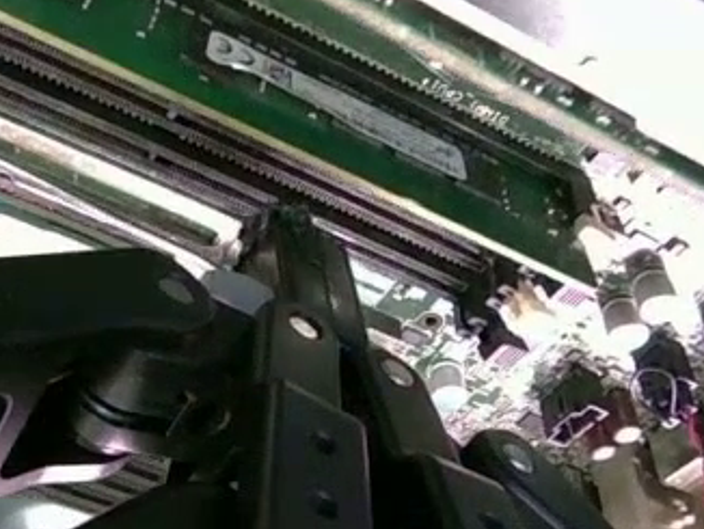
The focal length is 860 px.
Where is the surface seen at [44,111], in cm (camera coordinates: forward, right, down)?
(15.7, -5.8, -2.9)

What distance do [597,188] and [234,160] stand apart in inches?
2.80

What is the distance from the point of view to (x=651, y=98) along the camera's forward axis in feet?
0.269

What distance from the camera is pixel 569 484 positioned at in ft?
0.399

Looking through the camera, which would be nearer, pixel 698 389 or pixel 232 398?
pixel 232 398

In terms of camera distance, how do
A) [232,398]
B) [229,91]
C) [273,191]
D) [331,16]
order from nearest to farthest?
[232,398] < [229,91] < [331,16] < [273,191]

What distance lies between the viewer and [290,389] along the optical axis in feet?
0.316

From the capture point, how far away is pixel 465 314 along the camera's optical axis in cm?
18.3

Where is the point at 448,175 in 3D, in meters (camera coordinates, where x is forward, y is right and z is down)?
(0.147, 0.015, -0.014)

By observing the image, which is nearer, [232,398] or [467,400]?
[232,398]

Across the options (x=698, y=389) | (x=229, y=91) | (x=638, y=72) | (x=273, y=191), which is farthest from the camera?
(x=698, y=389)

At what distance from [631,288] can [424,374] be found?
0.164 ft

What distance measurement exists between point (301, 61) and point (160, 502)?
0.089 m

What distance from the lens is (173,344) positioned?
104 mm

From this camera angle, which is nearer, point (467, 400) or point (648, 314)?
point (648, 314)

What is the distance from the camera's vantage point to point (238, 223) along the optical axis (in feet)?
0.586

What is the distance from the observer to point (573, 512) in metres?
0.115

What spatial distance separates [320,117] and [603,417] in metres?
0.111

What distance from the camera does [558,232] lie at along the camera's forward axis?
0.155m

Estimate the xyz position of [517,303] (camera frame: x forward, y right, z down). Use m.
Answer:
(0.174, 0.032, 0.008)

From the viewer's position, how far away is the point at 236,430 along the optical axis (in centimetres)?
9.7

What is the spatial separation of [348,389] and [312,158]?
0.116 feet

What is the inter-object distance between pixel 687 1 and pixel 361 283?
0.120 m
